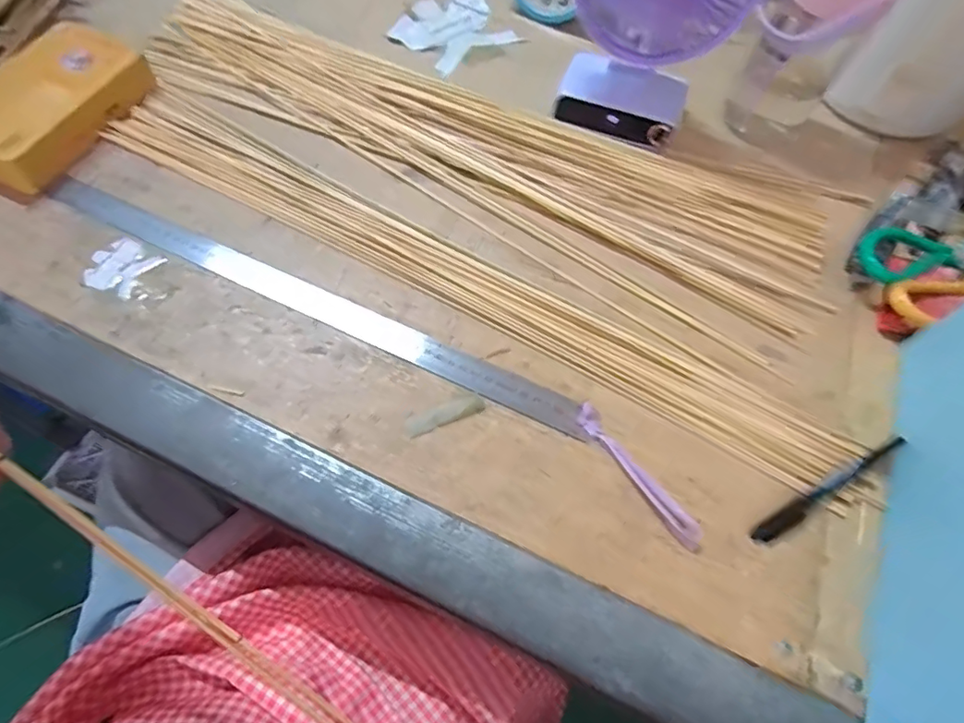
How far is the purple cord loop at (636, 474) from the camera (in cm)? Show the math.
Edge pixels: (578, 411), (700, 545)
True size across the line of sight ≈ 13.1 cm
Size in the image = √((700 - 578)² + (545 - 411)²) = 181 px
Focal length ≈ 540 px
Depth = focal length · true size / size in the image = 540 · 13.1 / 181 = 39.1 cm
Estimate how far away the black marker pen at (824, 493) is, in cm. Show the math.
Edge pixels: (752, 541), (904, 438)
True size across the line of sight ≈ 12.8 cm
Size in the image = √((904 - 752)² + (541 - 438)²) = 184 px
Depth = focal length · true size / size in the image = 540 · 12.8 / 184 = 37.6 cm
